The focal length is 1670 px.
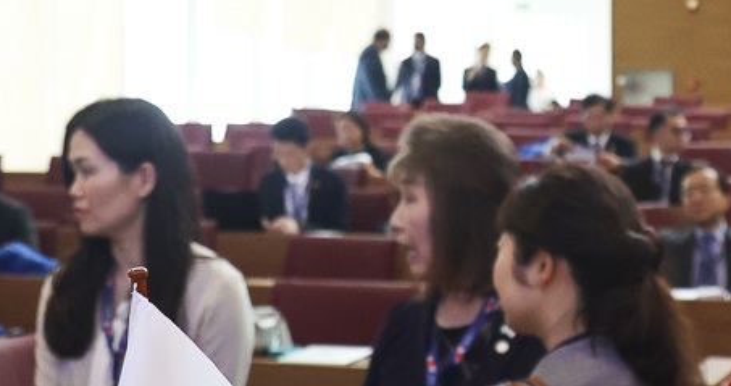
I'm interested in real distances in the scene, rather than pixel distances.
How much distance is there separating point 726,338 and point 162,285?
320 cm

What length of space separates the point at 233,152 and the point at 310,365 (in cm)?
620

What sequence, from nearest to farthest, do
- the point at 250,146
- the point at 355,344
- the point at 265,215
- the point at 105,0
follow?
the point at 355,344
the point at 265,215
the point at 250,146
the point at 105,0

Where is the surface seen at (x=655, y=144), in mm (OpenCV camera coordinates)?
(1737, -289, 9984)

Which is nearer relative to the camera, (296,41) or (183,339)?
(183,339)

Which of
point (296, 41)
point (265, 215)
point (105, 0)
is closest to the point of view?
point (265, 215)

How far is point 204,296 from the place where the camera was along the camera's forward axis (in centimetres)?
254

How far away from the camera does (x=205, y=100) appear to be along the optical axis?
16990 mm

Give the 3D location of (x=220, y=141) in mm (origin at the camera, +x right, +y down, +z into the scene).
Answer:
(-1307, -464, 15021)

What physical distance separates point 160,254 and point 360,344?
2.69m

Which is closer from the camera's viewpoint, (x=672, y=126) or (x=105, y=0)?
(x=672, y=126)

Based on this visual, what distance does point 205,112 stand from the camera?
1696cm

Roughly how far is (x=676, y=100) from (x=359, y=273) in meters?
11.2

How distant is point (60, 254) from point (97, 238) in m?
5.38

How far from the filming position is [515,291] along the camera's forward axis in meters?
2.03

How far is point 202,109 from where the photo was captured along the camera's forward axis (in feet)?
55.4

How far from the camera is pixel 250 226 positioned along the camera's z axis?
854cm

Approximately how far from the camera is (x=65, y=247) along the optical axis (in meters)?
7.63

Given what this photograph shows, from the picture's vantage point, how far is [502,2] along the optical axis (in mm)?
22766

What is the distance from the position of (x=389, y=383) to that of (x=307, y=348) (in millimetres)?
2555

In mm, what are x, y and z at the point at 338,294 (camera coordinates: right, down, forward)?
(-86, 320, 5235)

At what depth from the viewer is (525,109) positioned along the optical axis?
57.2ft

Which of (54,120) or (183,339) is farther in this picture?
(54,120)
